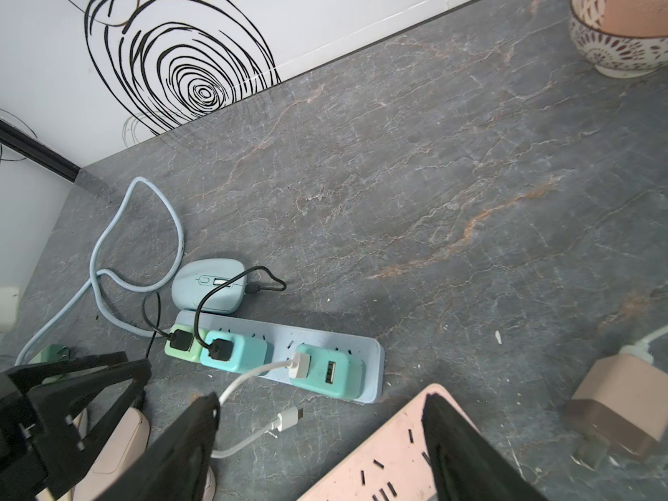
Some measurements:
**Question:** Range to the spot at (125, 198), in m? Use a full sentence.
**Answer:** Judging by eye, the spot at (125, 198) is 0.427 metres from the camera.

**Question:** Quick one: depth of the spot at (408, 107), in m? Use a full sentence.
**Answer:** The z-distance from the camera to the spot at (408, 107) is 0.337 metres.

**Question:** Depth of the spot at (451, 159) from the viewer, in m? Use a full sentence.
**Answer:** From where the picture was taken, the spot at (451, 159) is about 0.291 metres away.

